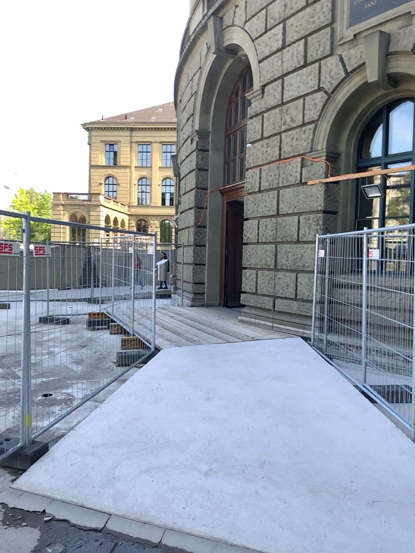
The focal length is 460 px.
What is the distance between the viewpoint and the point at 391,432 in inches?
162

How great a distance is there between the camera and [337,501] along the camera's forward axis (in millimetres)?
3031

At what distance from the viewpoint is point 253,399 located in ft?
15.6

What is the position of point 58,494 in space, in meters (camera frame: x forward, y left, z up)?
(3.05, 0.98, -1.49)

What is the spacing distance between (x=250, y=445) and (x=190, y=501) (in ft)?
2.97

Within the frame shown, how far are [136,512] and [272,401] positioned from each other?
213cm

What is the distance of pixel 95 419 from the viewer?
4211 millimetres

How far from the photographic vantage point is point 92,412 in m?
4.43

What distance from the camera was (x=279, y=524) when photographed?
2.80 metres

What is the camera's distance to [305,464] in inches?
138

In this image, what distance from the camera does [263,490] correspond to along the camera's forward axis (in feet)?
10.3

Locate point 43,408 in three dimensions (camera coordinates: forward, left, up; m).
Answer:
(4.64, 1.65, -1.39)

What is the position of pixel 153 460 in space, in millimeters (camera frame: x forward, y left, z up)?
(3543, 410, -1462)

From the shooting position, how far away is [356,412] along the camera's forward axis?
14.8 ft
